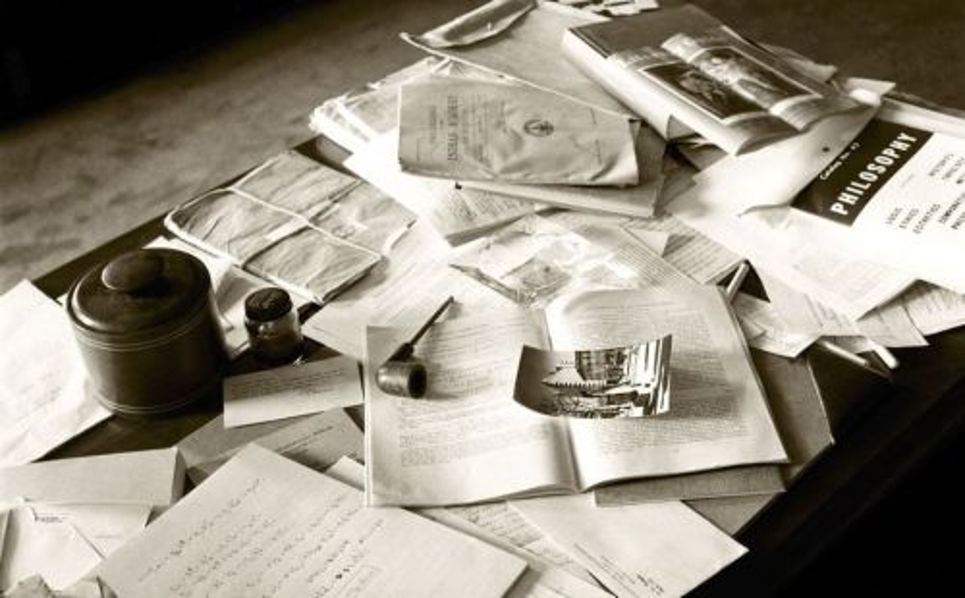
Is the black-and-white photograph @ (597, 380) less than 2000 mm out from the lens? yes
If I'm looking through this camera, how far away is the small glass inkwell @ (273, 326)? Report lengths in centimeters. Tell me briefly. The distance from the camera to the small glass inkwell @ (273, 326) is 139.4 cm.
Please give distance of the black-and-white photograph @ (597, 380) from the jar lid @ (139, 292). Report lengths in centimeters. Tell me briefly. Taking depth into account, the black-and-white photograph @ (597, 380) and the jar lid @ (139, 292) are 40.4 cm apart.
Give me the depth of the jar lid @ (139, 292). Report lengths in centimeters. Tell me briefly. The camera is separated from the jar lid @ (139, 292) by 130.4 cm.
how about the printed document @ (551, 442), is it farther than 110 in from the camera no
